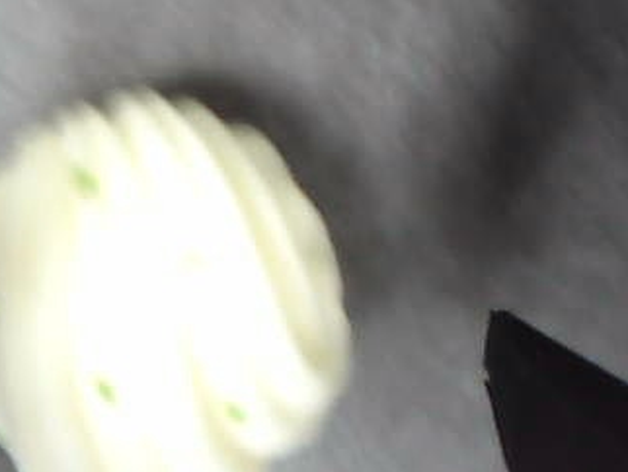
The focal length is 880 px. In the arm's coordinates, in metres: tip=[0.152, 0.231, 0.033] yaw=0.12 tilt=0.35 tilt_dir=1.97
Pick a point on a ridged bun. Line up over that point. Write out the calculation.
Ridged bun: pixel (151, 334)
Going straight down, the gripper lands at: (215, 345)
Gap right in the image ~ -0.006 m
Gap up in the image ~ 0.005 m
Image right, in the arm's axes = (cos(yaw), sin(yaw)) = (cos(0.12), sin(0.12)) = (0.993, 0.120)
Image up, in the arm's axes = (-sin(yaw), cos(yaw)) = (-0.120, 0.993)
Move = gap right * image right + gap up * image up = -0.006 * (0.993, 0.120) + 0.005 * (-0.120, 0.993) = (-0.007, 0.004) m
New position = tip + move = (0.152, 0.231) + (-0.007, 0.004) = (0.145, 0.235) m
Distance to move = sqrt((-0.007)**2 + 0.004**2) = 0.008 m
Already lined up (within 0.02 m)? 0.008 < 0.02, so yes
